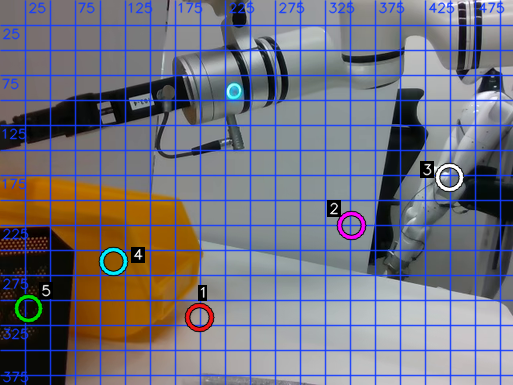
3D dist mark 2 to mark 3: 114.5 centimetres
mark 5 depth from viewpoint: 34.8 centimetres
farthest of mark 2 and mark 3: mark 3
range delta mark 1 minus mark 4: 10.1 centimetres
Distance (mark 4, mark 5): 9.8 centimetres
